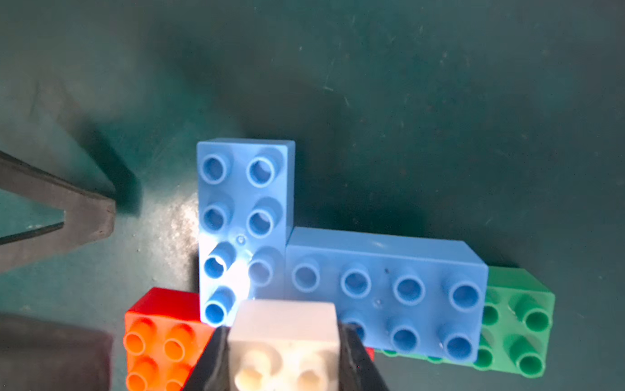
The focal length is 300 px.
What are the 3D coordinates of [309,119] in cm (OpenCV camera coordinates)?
(-0.2, -3.3, 13.8)

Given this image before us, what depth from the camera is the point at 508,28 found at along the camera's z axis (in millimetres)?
131

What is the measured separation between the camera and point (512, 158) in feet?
0.463

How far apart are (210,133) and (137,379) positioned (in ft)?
0.358

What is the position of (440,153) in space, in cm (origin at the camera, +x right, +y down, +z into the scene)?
(5.4, -1.8, 14.1)

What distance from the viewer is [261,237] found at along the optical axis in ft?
0.346

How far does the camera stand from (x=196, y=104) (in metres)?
0.137

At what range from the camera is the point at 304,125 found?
13.9 cm

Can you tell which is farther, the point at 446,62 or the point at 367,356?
the point at 446,62

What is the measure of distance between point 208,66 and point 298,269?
0.311 feet

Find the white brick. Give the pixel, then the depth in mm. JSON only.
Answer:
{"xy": [282, 376], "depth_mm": 82}

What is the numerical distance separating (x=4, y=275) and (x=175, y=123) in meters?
0.137

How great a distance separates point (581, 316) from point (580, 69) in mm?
98

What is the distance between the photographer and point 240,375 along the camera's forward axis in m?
0.078

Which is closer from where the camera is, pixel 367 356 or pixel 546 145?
pixel 367 356

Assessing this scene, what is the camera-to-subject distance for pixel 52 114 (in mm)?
139

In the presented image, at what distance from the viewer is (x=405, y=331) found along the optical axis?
0.368ft

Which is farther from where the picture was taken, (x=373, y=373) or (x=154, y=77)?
(x=154, y=77)
